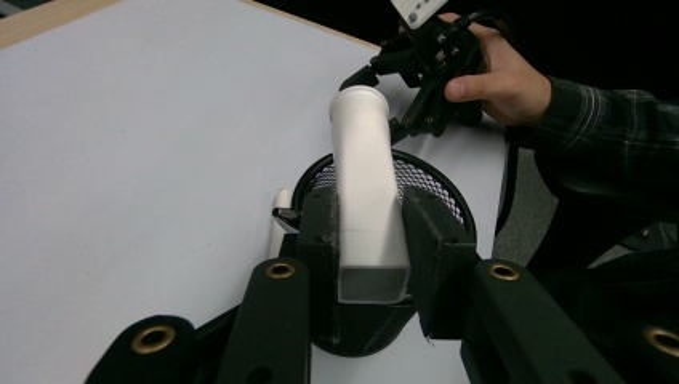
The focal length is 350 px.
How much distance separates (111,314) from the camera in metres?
0.21

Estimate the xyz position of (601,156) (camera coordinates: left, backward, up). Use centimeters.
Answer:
(-25.3, -33.3, 3.5)

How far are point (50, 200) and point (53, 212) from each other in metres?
0.01

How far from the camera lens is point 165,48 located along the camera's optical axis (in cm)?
39.2

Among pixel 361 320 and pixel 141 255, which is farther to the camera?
pixel 141 255

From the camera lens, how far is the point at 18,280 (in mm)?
216

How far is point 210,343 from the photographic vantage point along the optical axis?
0.06m

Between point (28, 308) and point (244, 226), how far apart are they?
0.443 ft

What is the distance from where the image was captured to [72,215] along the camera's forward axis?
24.9cm

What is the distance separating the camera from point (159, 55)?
383mm

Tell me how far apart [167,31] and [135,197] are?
9.98 inches

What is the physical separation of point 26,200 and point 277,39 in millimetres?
317

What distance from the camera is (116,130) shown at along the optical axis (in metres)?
0.31

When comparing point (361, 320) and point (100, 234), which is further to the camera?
point (100, 234)

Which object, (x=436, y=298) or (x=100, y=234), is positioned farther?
(x=100, y=234)

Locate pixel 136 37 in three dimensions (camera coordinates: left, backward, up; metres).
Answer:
(0.234, -0.398, 0.179)

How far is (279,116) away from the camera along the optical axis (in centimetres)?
35.1
